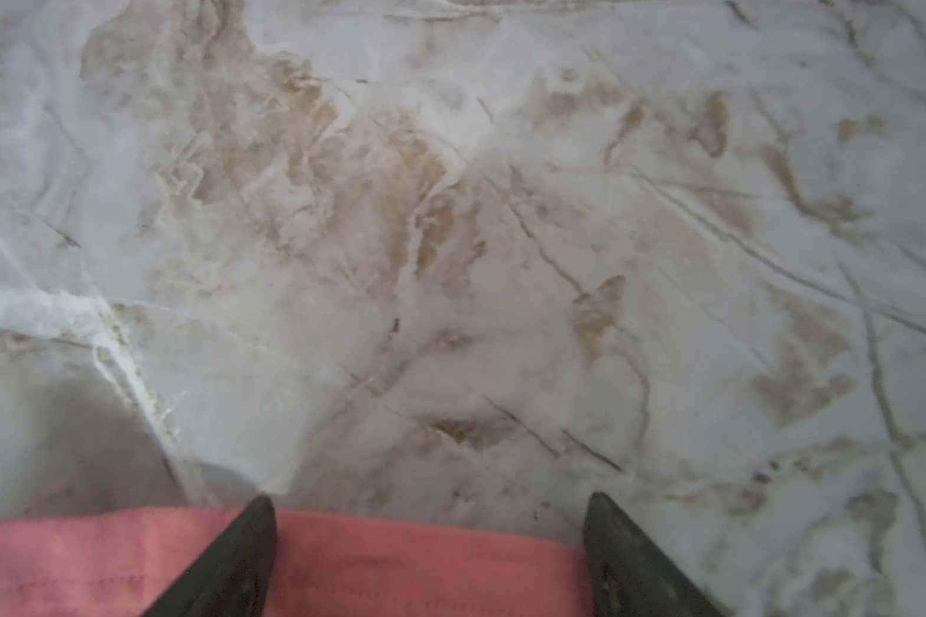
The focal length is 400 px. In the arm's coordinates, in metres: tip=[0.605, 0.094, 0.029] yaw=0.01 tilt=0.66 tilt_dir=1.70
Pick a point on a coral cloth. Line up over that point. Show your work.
Coral cloth: at (43, 581)
Where the gripper would land: (428, 507)
Error right in the picture ≈ -0.096 m
Error up in the picture ≈ -0.017 m
Picture right, in the arm's axes = (cos(yaw), sin(yaw)) = (cos(0.01), sin(0.01)) = (1.000, 0.010)
Picture up, in the arm's axes = (-sin(yaw), cos(yaw)) = (-0.010, 1.000)
Move = error right · picture right + error up · picture up = -0.096 · (1.000, 0.010) + (-0.017) · (-0.010, 1.000) = (-0.096, -0.018) m
New position = tip + move = (0.605, 0.094) + (-0.096, -0.018) = (0.509, 0.076) m
Length of the move = √((-0.096)² + (-0.018)²) = 0.098 m
Already lined up (within 0.02 m)? 0.098 ≥ 0.02, so no
